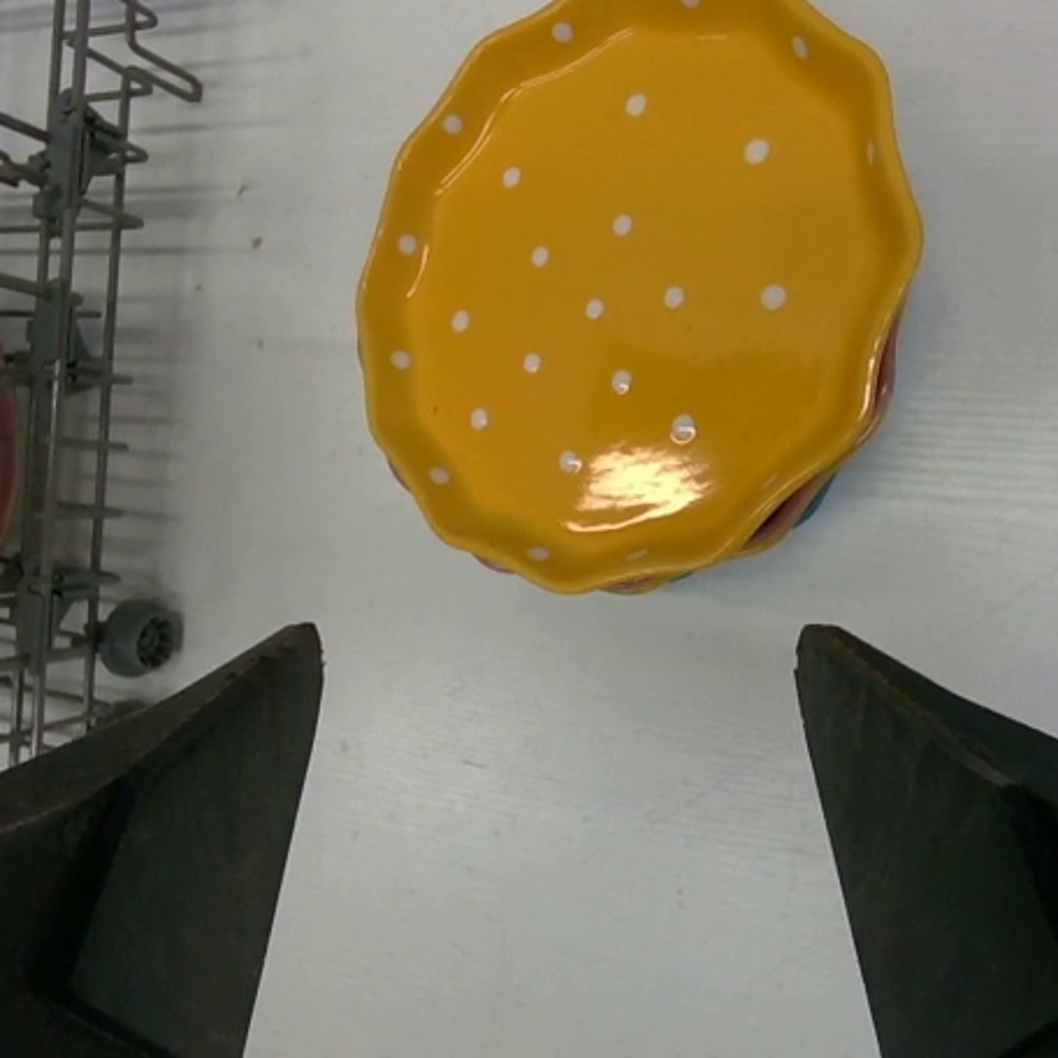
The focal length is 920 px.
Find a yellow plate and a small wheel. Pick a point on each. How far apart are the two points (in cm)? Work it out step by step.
Yellow plate: at (643, 256), depth: about 28.4 cm
Small wheel: at (145, 629), depth: about 40.8 cm
Gap in the image plane: about 25.2 cm
Depth gap = 40.8 - 28.4 = 12.4 cm
Straight-line distance = sqrt(gap in the image plane^2 + depth gap^2) = sqrt(25.2^2 + 12.4^2) = 28.1 cm
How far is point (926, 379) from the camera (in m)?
0.318
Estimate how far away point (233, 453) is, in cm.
41.8
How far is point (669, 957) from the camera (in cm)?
34.5
